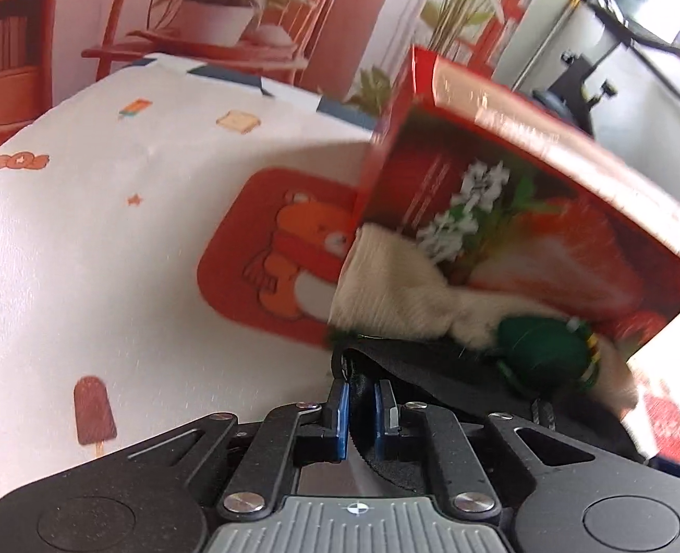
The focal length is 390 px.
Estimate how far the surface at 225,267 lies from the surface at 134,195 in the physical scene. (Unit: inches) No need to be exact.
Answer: 4
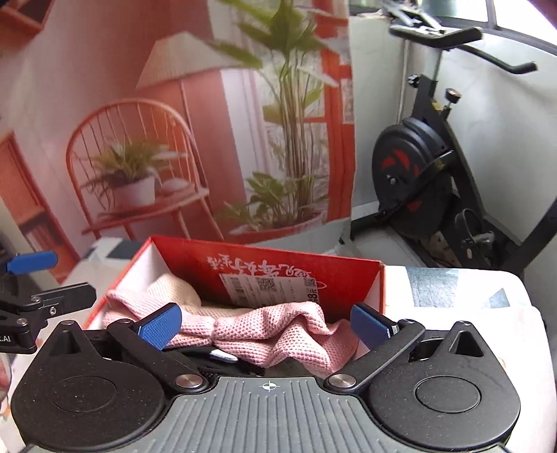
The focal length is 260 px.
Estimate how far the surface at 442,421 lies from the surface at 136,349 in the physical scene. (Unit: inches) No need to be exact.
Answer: 3
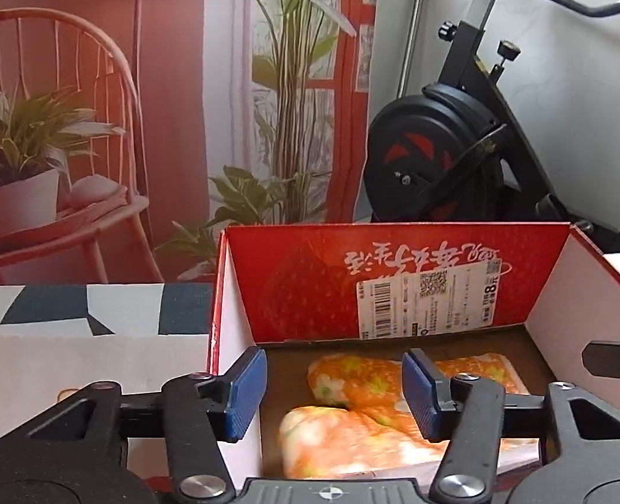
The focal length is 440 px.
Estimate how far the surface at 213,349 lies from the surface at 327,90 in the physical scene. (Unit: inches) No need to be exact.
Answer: 29
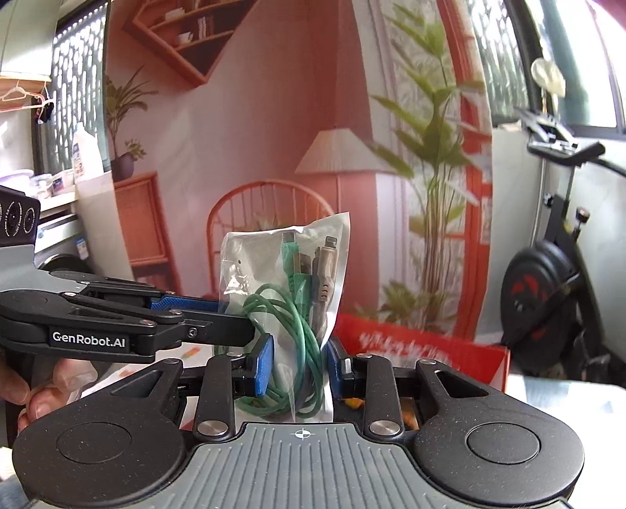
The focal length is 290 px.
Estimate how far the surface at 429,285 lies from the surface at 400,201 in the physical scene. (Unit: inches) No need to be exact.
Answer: 11
